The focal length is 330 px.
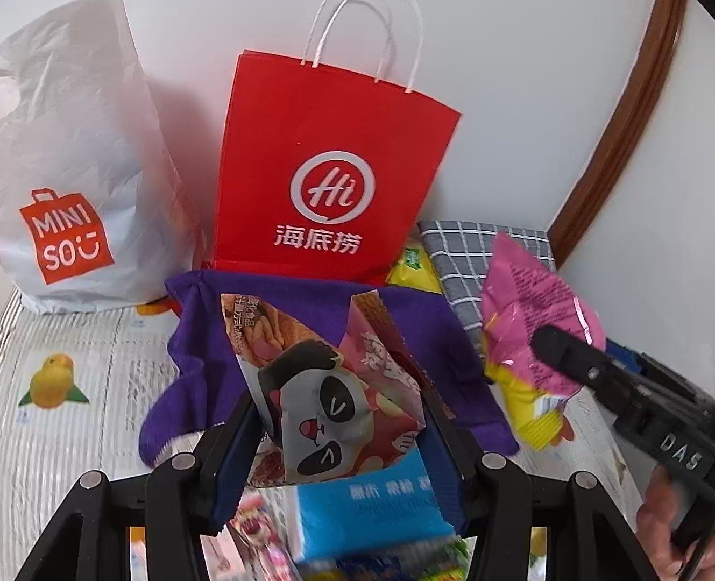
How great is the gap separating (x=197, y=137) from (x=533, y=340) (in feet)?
1.302

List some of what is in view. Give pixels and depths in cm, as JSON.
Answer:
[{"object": "purple cloth bag", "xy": [203, 347], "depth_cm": 29.7}, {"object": "pink panda snack packet", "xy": [327, 385], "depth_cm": 9.3}, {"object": "blue packet", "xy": [370, 503], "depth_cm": 19.8}, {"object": "white MINISO bag", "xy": [63, 197], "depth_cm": 18.7}, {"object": "fruit-print tablecloth", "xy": [73, 423], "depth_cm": 19.6}, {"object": "red paper bag", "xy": [321, 170], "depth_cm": 30.5}]

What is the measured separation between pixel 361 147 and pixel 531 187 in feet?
1.427

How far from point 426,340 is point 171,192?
0.350m

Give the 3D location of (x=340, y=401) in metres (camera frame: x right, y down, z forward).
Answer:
(-0.005, 0.032, 0.093)

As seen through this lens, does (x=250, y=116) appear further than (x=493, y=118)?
No

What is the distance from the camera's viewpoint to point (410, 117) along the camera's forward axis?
29.0 cm

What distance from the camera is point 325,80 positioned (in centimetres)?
24.4

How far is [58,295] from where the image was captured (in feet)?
0.802

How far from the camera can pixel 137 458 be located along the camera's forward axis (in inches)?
8.06

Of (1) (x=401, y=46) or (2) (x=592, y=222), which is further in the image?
(2) (x=592, y=222)

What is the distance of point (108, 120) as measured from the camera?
0.168 m

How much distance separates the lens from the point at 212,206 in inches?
15.89

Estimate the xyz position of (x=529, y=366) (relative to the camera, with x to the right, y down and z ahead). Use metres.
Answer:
(0.085, 0.036, 0.144)

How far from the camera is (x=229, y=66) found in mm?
290

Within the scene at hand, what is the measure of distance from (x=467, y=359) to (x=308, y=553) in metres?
0.297

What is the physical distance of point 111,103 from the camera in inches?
6.40

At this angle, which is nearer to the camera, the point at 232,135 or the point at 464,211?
the point at 232,135
